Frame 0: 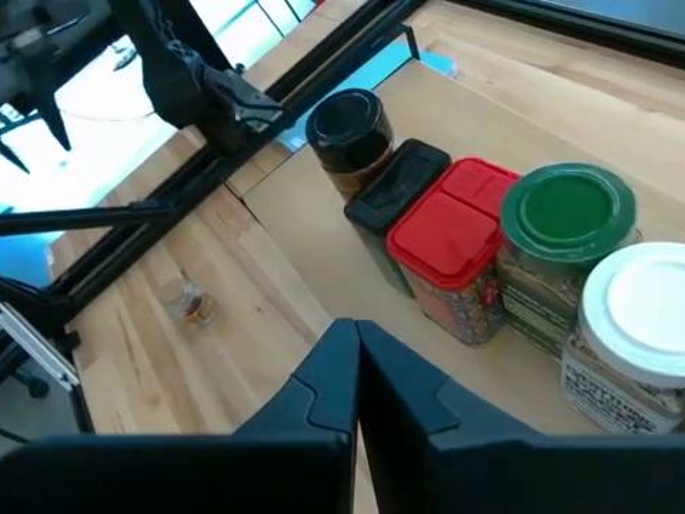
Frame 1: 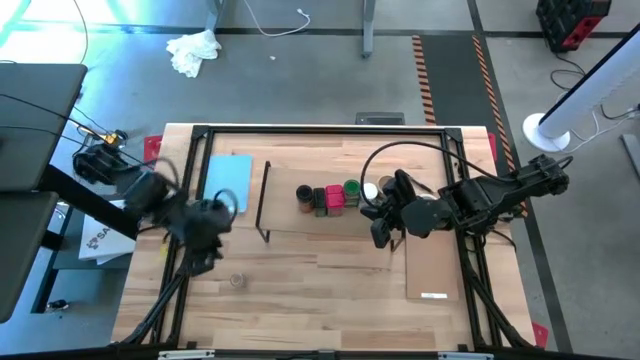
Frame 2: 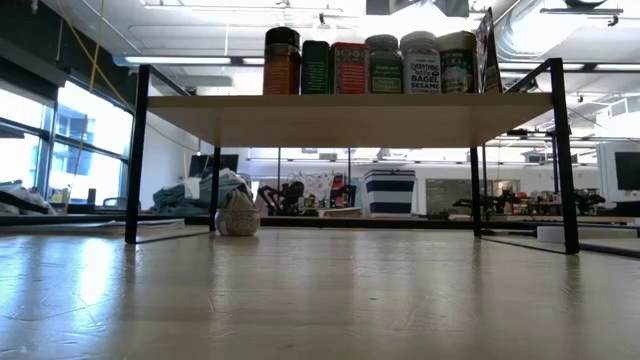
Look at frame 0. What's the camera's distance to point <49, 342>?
24in
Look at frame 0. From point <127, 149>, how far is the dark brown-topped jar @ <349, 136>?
97in
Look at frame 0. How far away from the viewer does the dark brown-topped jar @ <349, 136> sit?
9in
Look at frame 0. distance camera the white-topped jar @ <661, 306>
6in
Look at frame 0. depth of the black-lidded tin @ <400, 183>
10in
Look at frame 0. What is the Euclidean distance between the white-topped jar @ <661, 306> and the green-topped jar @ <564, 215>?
2in
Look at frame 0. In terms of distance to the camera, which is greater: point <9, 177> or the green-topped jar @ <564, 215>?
point <9, 177>
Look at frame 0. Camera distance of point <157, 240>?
26in
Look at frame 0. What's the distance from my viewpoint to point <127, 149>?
93in
